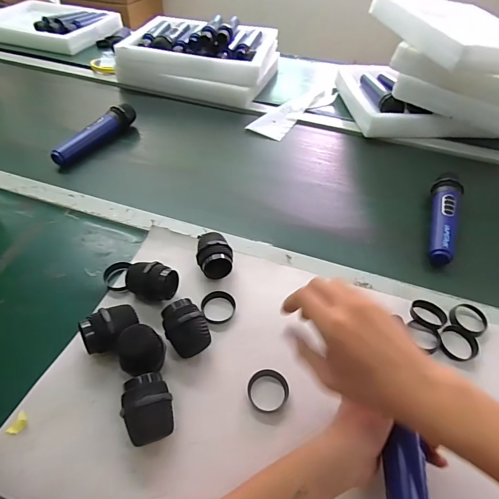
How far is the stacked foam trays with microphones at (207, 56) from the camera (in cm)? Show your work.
Edge pixels: (116, 45), (277, 70)
True span across the line of sight ≈ 42.6 cm
Apparent span = √((277 − 116)² + (70 − 45)²) = 163 px
Focal length ≈ 340 px
Depth = focal length × true span / apparent span = 340 × 42.6 / 163 = 88.9 cm
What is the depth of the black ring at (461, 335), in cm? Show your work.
Edge pixels: (439, 344), (478, 344)
True span across the line of sight ≈ 4.7 cm
Apparent span = 478 − 439 = 39 px
Depth = focal length × true span / apparent span = 340 × 4.7 / 39 = 41.0 cm
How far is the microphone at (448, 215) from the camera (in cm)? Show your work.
Edge pixels: (447, 174), (444, 266)
True span across the line of sight ≈ 14.7 cm
Apparent span = √((447 − 444)² + (266 − 174)²) = 92 px
Depth = focal length × true span / apparent span = 340 × 14.7 / 92 = 54.3 cm
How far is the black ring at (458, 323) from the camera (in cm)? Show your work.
Edge pixels: (451, 309), (487, 328)
True span across the line of sight ≈ 5.2 cm
Apparent span = √((487 − 451)² + (328 − 309)²) = 41 px
Depth = focal length × true span / apparent span = 340 × 5.2 / 41 = 43.1 cm
